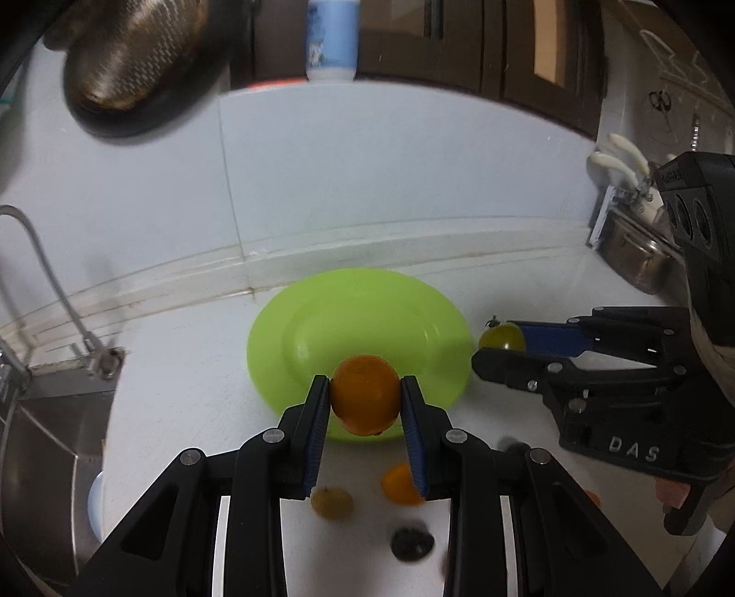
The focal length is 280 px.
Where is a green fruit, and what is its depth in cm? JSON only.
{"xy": [506, 336], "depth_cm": 13.6}
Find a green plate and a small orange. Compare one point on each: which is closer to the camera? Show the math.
Green plate: at (327, 318), depth ≈ 29.9 cm
Small orange: at (363, 386), depth ≈ 10.0 cm
Depths: 10.0 < 29.9
Answer: small orange
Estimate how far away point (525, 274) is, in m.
0.391
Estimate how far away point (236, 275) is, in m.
0.325
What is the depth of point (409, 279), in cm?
33.0
